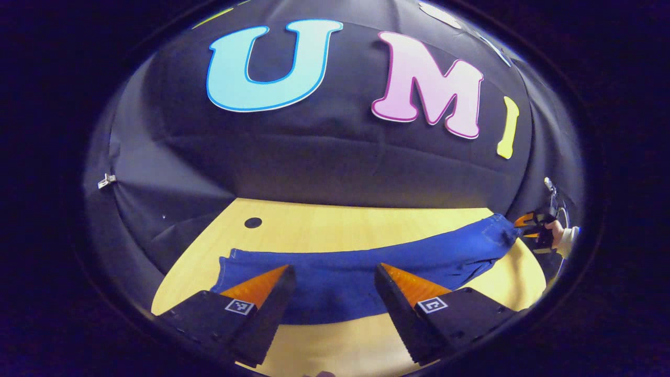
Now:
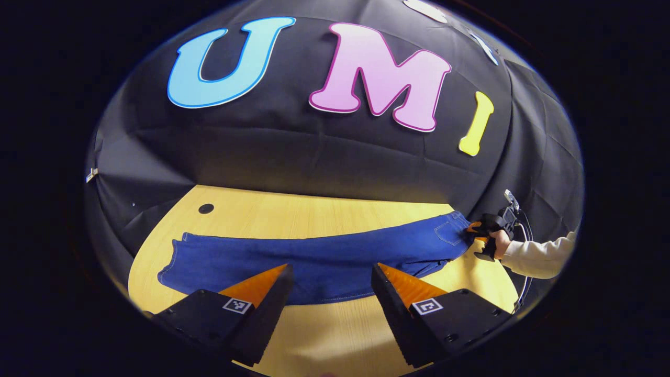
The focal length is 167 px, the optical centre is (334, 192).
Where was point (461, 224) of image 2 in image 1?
[504, 225]
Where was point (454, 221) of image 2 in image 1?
[497, 223]
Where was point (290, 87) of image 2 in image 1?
[349, 93]
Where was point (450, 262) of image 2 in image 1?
[499, 261]
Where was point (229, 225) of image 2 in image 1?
[282, 240]
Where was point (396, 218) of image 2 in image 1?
[448, 224]
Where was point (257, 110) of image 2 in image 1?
[316, 117]
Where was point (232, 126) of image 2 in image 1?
[286, 134]
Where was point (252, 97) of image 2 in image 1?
[309, 102]
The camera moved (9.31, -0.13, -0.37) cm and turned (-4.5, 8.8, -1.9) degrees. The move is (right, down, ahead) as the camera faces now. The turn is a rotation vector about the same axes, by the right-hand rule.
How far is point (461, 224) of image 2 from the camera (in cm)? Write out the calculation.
Same point in image 1: (504, 225)
Lens distortion: too large to triangulate
Estimated depth ≈ 50.9 cm
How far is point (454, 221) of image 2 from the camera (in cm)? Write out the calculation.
Same point in image 1: (497, 223)
Lens distortion: too large to triangulate
Estimated depth ≈ 52.0 cm
